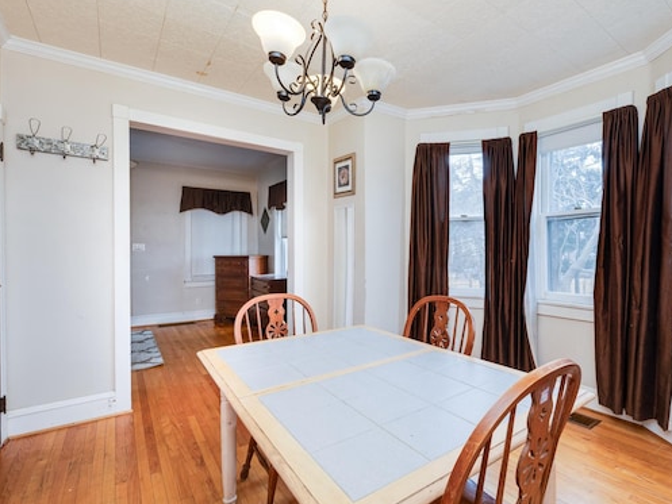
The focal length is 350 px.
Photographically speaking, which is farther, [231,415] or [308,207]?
[308,207]

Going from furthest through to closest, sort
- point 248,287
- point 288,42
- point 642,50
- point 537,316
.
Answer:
point 248,287 → point 537,316 → point 642,50 → point 288,42

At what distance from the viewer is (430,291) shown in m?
3.11

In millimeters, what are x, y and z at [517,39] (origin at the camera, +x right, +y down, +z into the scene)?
(1167, -1358, 2117)

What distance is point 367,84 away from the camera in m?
1.53

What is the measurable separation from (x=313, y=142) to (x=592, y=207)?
8.24 ft

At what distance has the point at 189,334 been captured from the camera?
5111 mm

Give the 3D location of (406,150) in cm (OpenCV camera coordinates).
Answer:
(70, -98, 331)

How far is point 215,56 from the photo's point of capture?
97.6 inches

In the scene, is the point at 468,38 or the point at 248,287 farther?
the point at 248,287

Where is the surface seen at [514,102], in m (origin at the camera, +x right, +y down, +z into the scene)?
(1.58, -1.32, 2.92)

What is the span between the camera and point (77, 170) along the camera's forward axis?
256 cm

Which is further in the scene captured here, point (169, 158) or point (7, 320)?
point (169, 158)

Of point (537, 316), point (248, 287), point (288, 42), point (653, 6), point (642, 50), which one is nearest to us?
point (288, 42)

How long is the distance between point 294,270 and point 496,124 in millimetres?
2318

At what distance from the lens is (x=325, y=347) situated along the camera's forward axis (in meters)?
1.78

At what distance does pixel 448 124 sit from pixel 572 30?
1262 millimetres

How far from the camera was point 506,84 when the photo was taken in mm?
2694

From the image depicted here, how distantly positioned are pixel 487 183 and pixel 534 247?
2.26 ft

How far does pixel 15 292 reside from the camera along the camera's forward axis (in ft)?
7.91

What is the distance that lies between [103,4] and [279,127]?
58.9 inches

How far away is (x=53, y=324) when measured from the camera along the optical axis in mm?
2504

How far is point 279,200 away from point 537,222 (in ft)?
12.2
